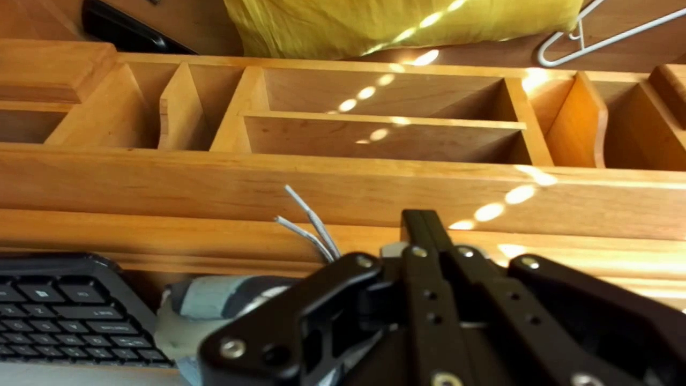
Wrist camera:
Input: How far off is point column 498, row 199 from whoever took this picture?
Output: About 24.1 cm
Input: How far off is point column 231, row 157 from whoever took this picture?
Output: About 24.4 cm
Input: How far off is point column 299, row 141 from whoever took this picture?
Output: About 38.4 cm
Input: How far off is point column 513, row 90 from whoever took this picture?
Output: About 39.8 cm
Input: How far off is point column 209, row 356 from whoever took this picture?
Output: About 8.2 cm
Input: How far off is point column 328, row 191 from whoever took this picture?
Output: About 24.2 cm
